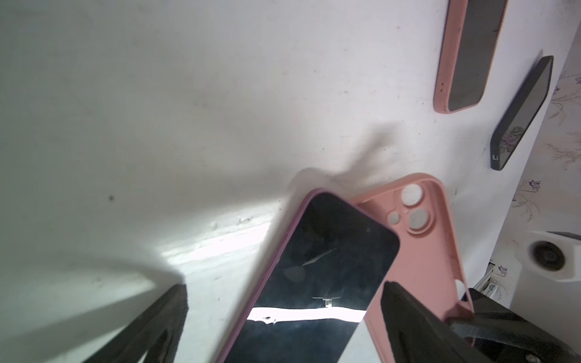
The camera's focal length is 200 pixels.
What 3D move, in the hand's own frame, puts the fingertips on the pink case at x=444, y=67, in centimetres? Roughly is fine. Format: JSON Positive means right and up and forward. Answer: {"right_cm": 12, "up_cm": 9, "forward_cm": 11}
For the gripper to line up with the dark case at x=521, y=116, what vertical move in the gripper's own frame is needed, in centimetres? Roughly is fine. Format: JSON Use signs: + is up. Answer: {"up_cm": 3}
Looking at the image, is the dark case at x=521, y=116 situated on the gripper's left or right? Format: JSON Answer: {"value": "right"}
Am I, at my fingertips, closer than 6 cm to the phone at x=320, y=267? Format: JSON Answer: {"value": true}
